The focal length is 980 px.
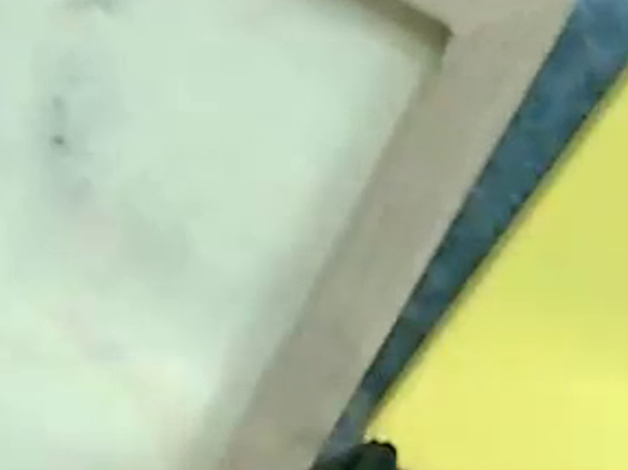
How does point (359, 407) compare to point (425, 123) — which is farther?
point (359, 407)

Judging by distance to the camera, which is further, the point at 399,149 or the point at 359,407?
the point at 359,407

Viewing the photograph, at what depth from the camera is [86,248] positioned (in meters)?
0.129

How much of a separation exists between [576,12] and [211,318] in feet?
0.194

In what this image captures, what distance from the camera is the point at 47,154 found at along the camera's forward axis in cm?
12.6

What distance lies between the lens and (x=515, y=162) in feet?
0.389

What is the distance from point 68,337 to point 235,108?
4.0cm

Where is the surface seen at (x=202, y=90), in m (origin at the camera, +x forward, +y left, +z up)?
(0.118, 0.013, 0.017)

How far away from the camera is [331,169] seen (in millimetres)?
119

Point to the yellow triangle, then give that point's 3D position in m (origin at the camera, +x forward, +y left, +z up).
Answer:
[605, 353], at (0.116, -0.035, -0.014)

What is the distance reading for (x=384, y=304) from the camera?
0.388ft

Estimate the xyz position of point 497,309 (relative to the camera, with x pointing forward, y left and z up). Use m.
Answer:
(0.117, -0.022, -0.009)

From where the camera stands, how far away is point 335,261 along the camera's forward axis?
118 millimetres

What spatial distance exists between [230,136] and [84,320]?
0.108 feet

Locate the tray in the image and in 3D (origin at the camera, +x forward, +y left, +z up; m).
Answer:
(434, 180), at (0.112, -0.014, 0.006)

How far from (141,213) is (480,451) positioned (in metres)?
0.052

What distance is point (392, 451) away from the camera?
119 millimetres

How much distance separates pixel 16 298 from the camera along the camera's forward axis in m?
0.134
